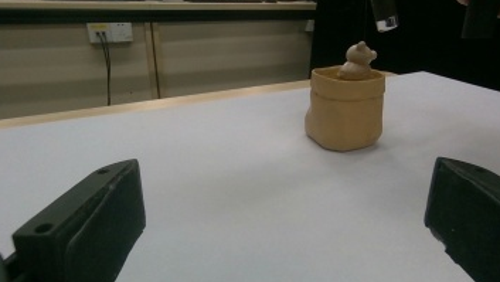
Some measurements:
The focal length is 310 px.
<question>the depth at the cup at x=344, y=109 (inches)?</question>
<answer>12.2 in</answer>
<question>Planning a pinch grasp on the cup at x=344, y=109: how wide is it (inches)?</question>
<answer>3.0 in</answer>
